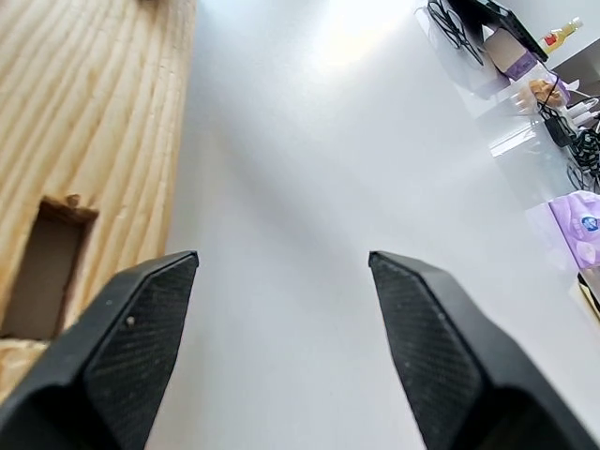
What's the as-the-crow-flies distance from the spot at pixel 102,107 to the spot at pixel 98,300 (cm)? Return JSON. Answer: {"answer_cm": 7.2}
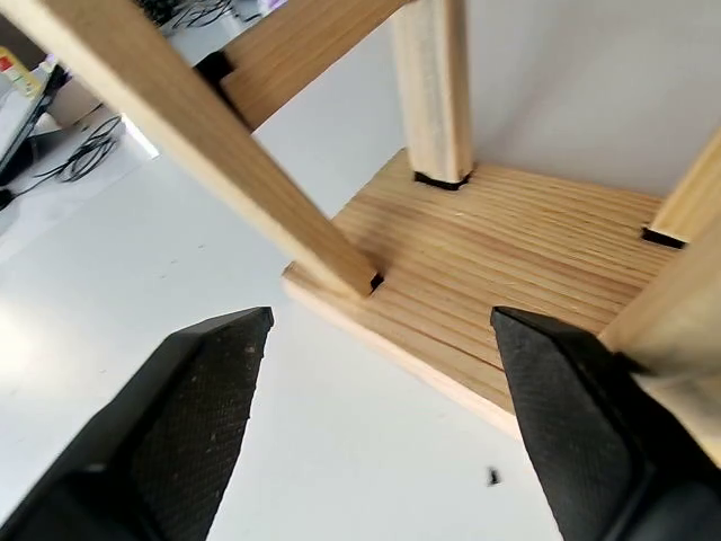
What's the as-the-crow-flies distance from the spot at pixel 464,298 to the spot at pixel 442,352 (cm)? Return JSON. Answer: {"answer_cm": 3.1}
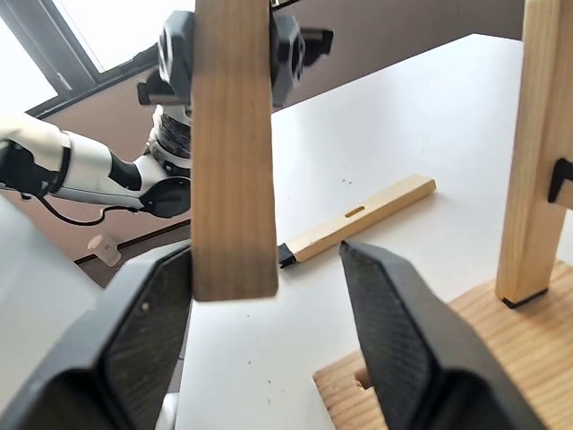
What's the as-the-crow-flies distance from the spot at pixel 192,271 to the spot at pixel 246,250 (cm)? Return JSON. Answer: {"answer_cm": 2.0}
